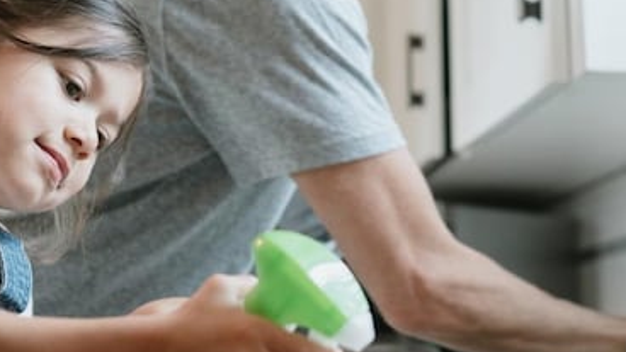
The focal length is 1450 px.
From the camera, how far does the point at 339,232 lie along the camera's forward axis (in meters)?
1.23

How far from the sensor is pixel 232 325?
0.51 m

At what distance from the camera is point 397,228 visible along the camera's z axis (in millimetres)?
1236

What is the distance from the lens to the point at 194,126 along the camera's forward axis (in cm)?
121

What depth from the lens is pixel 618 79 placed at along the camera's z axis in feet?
4.96

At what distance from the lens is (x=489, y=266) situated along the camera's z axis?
1294mm

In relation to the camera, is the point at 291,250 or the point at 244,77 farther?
the point at 244,77

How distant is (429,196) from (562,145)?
29.8 inches

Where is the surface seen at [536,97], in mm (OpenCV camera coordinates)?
(254, -89, 1641)

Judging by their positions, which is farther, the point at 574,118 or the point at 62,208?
the point at 574,118

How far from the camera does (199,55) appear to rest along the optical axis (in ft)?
3.91

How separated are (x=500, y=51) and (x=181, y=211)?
68 centimetres

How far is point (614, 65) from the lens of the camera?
58.4 inches

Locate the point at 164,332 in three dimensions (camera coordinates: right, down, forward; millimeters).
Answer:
(-52, 55, 517)

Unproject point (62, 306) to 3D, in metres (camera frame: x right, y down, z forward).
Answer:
(-0.21, 0.11, 1.21)

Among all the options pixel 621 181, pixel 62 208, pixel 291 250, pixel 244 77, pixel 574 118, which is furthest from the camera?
pixel 621 181

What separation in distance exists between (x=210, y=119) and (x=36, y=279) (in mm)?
189

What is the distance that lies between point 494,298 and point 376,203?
0.51ft

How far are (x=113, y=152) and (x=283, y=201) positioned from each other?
16.5 inches

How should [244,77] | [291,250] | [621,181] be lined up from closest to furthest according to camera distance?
[291,250] < [244,77] < [621,181]

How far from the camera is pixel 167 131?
3.96ft

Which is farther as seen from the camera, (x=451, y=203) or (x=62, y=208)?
(x=451, y=203)

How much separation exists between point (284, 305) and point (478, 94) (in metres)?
1.46
